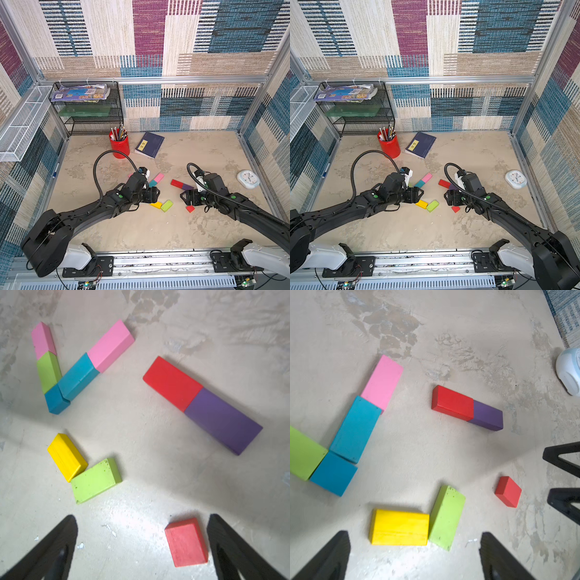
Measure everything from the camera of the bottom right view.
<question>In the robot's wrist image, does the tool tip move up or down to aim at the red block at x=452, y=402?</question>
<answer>up</answer>
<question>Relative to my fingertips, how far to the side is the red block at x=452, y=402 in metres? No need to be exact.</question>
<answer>right 0.05</answer>
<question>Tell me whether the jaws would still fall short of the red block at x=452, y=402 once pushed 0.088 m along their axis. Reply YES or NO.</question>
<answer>YES</answer>
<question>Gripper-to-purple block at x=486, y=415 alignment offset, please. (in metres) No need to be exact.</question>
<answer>right 0.10 and up 0.00</answer>
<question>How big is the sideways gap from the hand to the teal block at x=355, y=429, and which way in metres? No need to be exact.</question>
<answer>left 0.06</answer>
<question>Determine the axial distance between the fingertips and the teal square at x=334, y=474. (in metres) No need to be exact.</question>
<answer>0.06</answer>
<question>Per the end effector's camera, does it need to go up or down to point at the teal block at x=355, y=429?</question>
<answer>up</answer>
